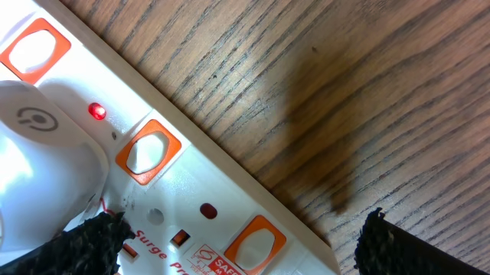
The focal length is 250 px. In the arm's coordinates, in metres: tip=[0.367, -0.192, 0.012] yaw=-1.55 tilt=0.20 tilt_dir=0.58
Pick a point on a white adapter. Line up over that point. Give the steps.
White adapter: at (38, 176)
Where the gripper would land: (242, 227)
Gap right in the picture ≈ -0.047 m
Gap up in the picture ≈ 0.033 m
Picture right, in the arm's axes = (cos(yaw), sin(yaw)) = (cos(-1.55), sin(-1.55)) = (0.021, -1.000)
Picture up, in the arm's axes = (-sin(yaw), cos(yaw)) = (1.000, 0.021)
Move = gap right × picture right + gap up × picture up = -0.047 × (0.021, -1.000) + 0.033 × (1.000, 0.021) = (0.032, 0.048) m
Goal = tip + move = (0.367, -0.192) + (0.032, 0.048) = (0.399, -0.144) m
Distance to move = √(0.032² + 0.048²) = 0.058 m
Already lined up (within 0.02 m)? 0.058 ≥ 0.02, so no
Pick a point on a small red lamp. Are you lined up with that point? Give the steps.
Small red lamp: at (96, 111)
Where the gripper would land: (242, 227)
Gap right in the picture ≈ -0.052 m
Gap up in the picture ≈ 0.044 m
Picture right, in the arm's axes = (cos(yaw), sin(yaw)) = (cos(-1.55), sin(-1.55)) = (0.021, -1.000)
Picture up, in the arm's axes = (-sin(yaw), cos(yaw)) = (1.000, 0.021)
Move = gap right × picture right + gap up × picture up = -0.052 × (0.021, -1.000) + 0.044 × (1.000, 0.021) = (0.043, 0.053) m
Goal = tip + move = (0.367, -0.192) + (0.043, 0.053) = (0.410, -0.139) m
Distance to move = √(0.043² + 0.053²) = 0.068 m
Lined up (within 0.02 m)? 0.068 ≥ 0.02, so no
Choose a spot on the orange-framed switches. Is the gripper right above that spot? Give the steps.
Orange-framed switches: at (149, 150)
Where the gripper would land: (242, 227)
Gap right in the picture ≈ -0.033 m
Gap up in the picture ≈ 0.030 m
Picture right, in the arm's axes = (cos(yaw), sin(yaw)) = (cos(-1.55), sin(-1.55)) = (0.021, -1.000)
Picture up, in the arm's axes = (-sin(yaw), cos(yaw)) = (1.000, 0.021)
Move = gap right × picture right + gap up × picture up = -0.033 × (0.021, -1.000) + 0.030 × (1.000, 0.021) = (0.029, 0.034) m
Goal = tip + move = (0.367, -0.192) + (0.029, 0.034) = (0.396, -0.158) m
Distance to move = √(0.029² + 0.034²) = 0.045 m
Lined up (within 0.02 m)? 0.045 ≥ 0.02, so no
